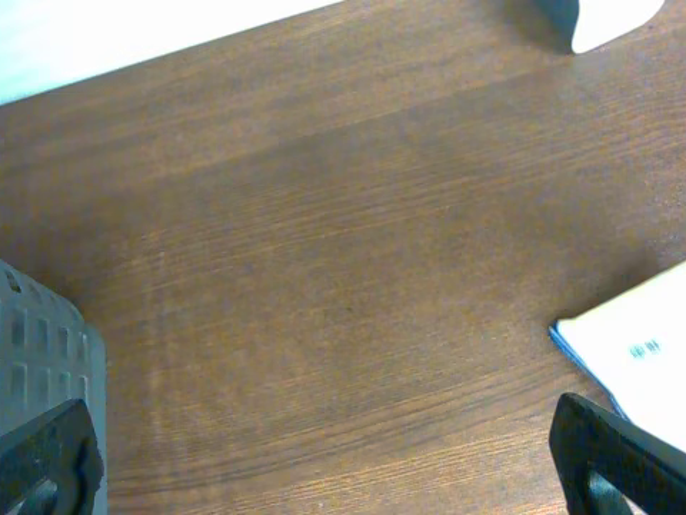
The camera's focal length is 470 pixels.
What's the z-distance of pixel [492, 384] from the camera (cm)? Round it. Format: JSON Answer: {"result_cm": 34}
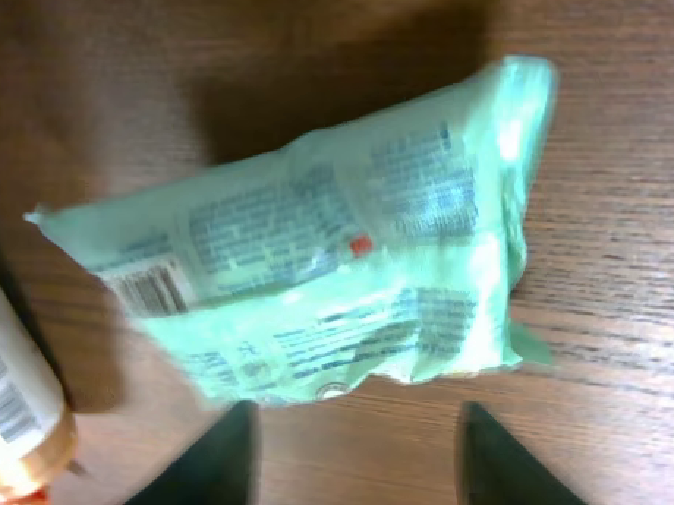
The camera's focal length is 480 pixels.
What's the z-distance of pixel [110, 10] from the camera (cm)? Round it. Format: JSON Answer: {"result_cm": 13}
